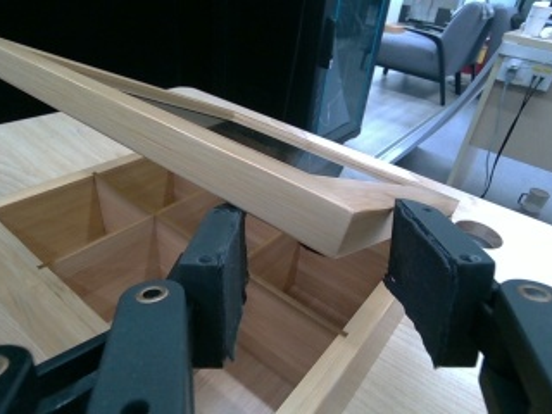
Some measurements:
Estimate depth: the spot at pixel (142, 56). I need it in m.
around 1.316 meters
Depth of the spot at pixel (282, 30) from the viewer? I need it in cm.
around 138.2 centimeters
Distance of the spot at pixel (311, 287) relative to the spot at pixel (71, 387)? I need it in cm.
around 23.3 centimeters
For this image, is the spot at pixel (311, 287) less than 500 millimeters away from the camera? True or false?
true
